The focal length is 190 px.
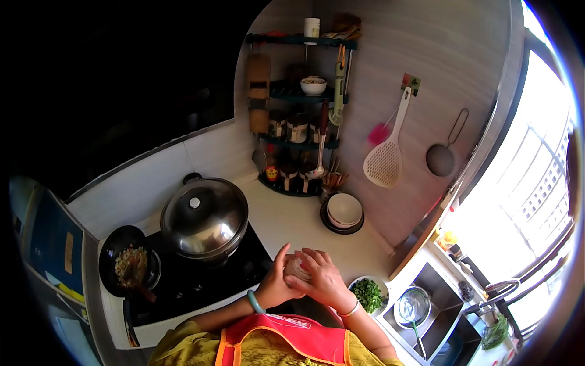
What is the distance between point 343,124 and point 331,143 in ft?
0.322

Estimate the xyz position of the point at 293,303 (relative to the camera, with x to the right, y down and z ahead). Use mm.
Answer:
(-15, 909, 1102)

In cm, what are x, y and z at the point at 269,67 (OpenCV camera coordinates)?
(-8.3, -34.3, 52.1)

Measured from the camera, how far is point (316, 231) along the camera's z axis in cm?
81.8

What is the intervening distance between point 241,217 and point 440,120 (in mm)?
702

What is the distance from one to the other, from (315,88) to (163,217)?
2.436ft

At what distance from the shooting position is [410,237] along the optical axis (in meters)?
0.755

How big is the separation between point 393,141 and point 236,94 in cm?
55.0

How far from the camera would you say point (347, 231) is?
78.1cm

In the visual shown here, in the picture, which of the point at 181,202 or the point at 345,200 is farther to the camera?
the point at 345,200

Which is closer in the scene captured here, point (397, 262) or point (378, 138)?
point (378, 138)

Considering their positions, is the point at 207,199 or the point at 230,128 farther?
the point at 230,128

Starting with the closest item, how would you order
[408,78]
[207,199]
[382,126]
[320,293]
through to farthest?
[320,293]
[408,78]
[382,126]
[207,199]

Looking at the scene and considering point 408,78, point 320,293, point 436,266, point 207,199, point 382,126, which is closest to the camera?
point 320,293

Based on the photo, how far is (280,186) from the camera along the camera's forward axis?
998mm

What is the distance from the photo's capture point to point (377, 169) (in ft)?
2.082

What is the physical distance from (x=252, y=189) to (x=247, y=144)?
0.887ft

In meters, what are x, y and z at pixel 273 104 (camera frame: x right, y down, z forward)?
(-0.092, -0.296, 0.744)

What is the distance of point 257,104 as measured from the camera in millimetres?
607

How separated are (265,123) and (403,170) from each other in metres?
0.511

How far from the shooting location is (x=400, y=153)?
538mm

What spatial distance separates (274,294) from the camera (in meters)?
0.320

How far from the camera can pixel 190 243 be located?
0.569 meters
